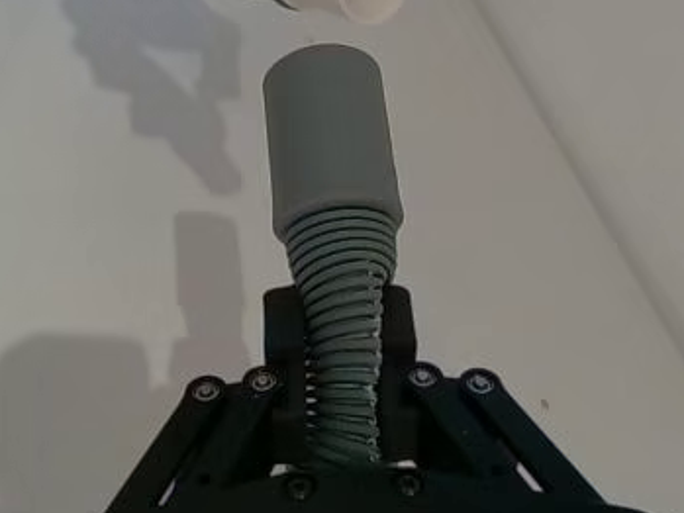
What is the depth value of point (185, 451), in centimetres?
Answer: approx. 13.2 cm
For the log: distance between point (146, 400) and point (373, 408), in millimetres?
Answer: approx. 155 mm
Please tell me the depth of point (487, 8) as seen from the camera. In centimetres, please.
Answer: approx. 57.7 cm
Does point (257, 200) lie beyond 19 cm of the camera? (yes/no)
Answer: yes
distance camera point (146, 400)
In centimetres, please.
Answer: approx. 28.2 cm
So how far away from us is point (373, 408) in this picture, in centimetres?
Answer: approx. 15.0 cm
